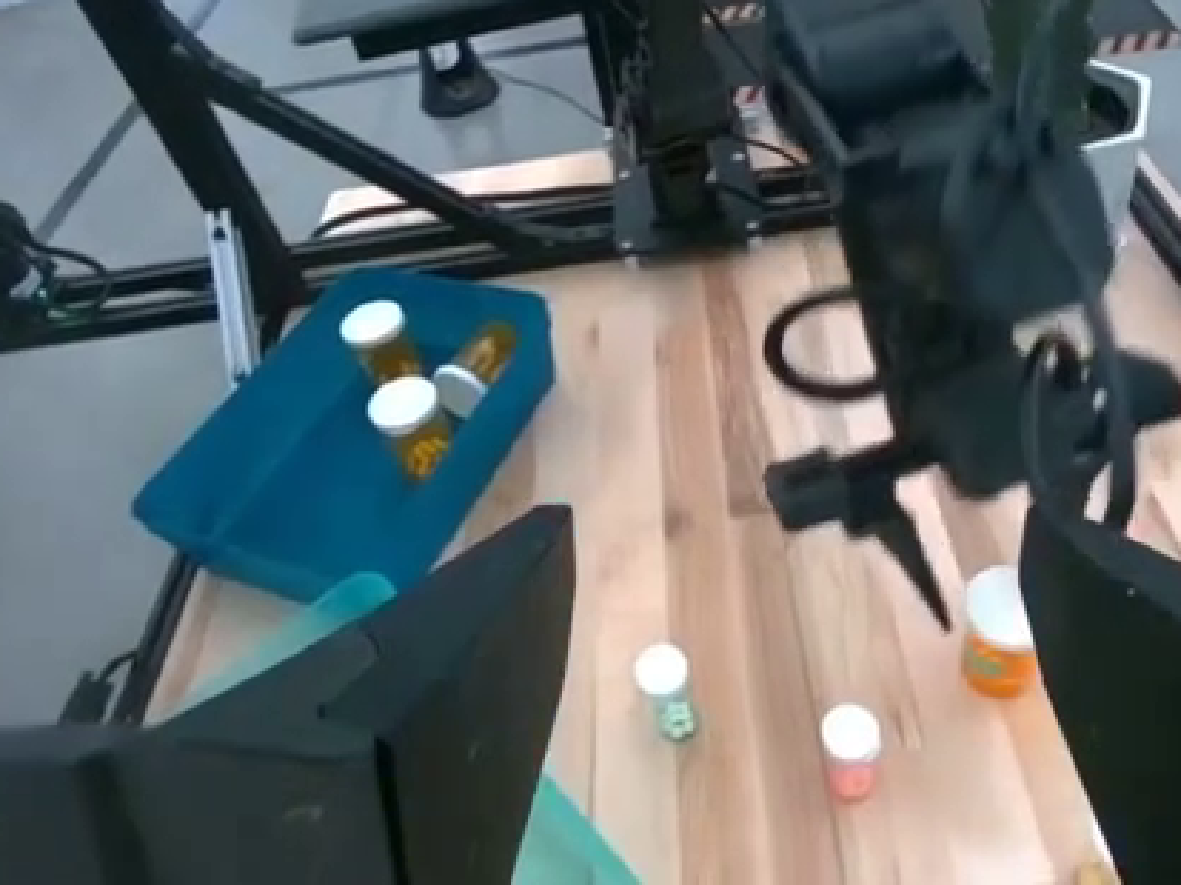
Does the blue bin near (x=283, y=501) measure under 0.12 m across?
no
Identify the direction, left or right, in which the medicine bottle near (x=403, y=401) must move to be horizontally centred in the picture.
right
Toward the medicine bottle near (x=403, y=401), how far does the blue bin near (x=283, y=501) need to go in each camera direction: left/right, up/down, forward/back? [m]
right by 0.102, up by 0.074, back by 0.043
